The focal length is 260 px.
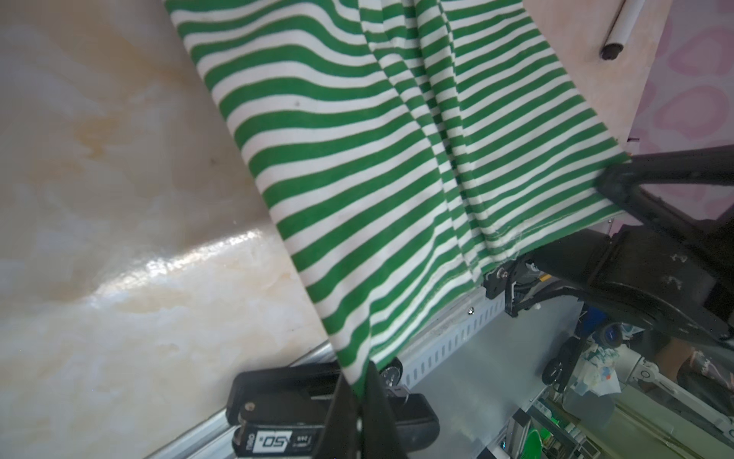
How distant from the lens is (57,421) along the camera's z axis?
0.122 m

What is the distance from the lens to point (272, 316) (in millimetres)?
166

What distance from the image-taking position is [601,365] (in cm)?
69.5

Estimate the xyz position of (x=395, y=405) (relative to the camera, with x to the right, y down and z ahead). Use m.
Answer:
(0.025, 0.111, 0.172)

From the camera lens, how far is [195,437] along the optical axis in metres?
0.162

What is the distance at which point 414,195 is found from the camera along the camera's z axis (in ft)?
0.344

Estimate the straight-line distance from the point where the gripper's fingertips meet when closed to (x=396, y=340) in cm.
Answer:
1.9

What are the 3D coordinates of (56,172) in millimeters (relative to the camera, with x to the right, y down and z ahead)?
(-113, -20, 96)

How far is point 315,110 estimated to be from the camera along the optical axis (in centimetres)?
8.6

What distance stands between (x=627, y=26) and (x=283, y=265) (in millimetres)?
407

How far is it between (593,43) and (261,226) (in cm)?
36.9

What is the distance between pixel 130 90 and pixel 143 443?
0.578ft

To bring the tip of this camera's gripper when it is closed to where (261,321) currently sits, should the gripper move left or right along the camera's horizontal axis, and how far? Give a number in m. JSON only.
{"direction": "left", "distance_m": 0.061}

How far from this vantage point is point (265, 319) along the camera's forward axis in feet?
0.539

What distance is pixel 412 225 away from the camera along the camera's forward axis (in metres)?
0.103

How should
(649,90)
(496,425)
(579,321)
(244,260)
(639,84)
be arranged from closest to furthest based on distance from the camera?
(244,260) → (639,84) → (649,90) → (496,425) → (579,321)

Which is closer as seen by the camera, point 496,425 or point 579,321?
point 496,425

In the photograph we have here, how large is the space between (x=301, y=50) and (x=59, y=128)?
9.2cm

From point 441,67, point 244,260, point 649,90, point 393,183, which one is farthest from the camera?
point 649,90

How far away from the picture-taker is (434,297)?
0.117 meters

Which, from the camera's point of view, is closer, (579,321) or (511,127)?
(511,127)

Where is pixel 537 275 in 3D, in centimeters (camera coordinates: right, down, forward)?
(23.8, 5.8, 34.3)

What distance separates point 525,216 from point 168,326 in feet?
0.632

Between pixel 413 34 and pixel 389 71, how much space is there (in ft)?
0.091

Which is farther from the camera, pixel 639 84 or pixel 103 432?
pixel 639 84

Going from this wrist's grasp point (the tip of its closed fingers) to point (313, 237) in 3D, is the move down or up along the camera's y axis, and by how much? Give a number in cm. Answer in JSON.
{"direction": "up", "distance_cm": 4.8}

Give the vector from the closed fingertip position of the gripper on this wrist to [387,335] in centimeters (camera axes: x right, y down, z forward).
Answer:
(1.1, -1.4, 0.2)
